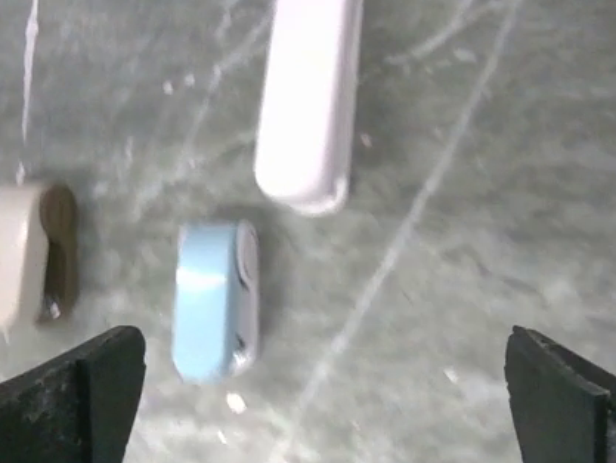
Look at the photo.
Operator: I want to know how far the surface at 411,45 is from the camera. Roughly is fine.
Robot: 28 cm.
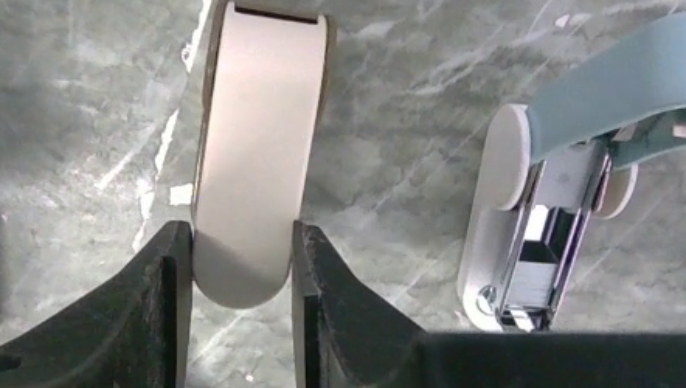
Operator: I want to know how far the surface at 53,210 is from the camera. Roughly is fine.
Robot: 17 cm.
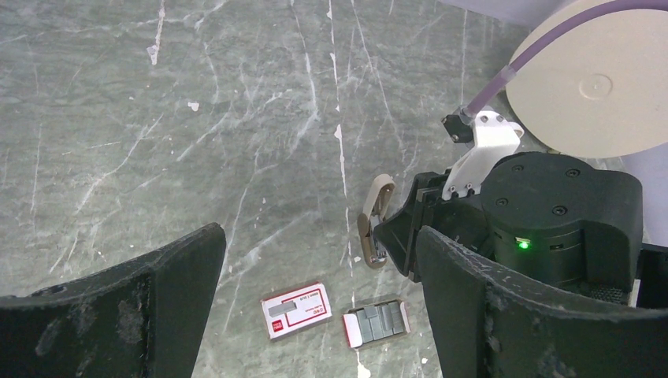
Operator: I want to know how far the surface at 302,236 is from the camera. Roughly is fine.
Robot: 39 cm.
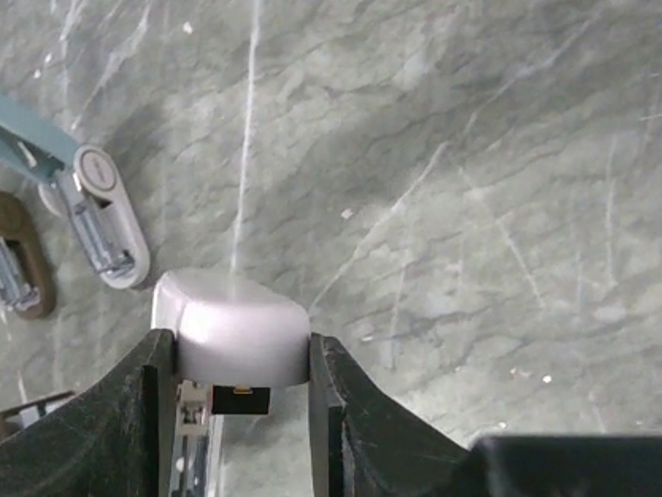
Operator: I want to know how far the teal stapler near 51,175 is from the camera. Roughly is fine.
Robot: 31 cm.
